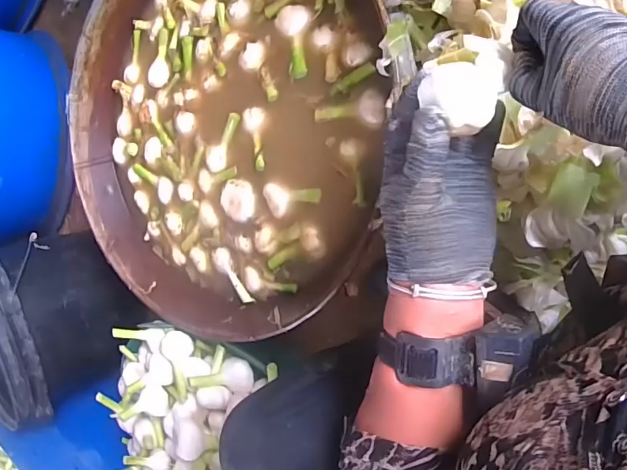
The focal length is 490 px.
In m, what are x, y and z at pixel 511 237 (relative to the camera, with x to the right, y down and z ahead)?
(0.237, 0.005, 0.554)

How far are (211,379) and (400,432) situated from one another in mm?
493

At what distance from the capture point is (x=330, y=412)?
398 millimetres

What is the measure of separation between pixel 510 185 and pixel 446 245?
0.894 ft

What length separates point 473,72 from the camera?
28.0 centimetres

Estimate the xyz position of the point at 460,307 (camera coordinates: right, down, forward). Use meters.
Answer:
(0.095, 0.049, 0.310)

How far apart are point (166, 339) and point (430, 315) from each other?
583 millimetres

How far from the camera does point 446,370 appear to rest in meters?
0.30

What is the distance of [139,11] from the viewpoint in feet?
2.49

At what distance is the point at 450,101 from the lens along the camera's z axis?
275mm

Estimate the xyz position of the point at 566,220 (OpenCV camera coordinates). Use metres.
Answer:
(0.277, -0.013, 0.486)

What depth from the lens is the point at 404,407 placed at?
0.31 meters

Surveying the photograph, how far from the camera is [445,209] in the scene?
28.8 cm

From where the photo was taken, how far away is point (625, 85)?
0.713 feet

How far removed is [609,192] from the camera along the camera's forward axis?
1.527ft

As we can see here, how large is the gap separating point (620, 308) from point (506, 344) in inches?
4.02
